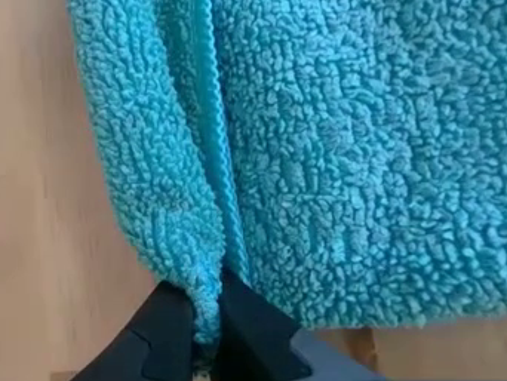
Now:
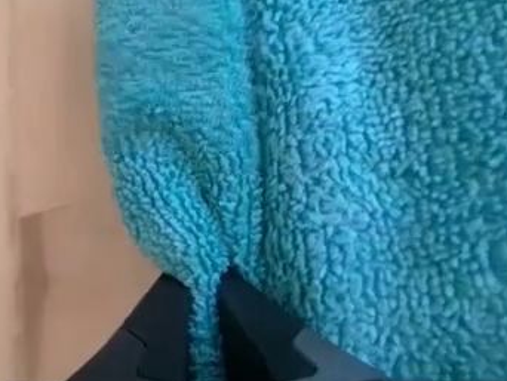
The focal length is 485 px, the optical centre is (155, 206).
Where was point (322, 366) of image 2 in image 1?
on the gripper
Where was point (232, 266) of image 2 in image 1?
moved
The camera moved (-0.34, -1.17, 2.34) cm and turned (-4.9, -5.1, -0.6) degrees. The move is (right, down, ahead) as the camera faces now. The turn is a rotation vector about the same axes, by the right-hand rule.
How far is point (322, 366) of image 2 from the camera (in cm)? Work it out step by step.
Match in image 1: it moves with the camera, so can't triangulate
Estimated depth ≈ 6.4 cm
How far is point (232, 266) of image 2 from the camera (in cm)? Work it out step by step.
Match in image 1: it moved, so can't triangulate
Estimated depth ≈ 10.4 cm
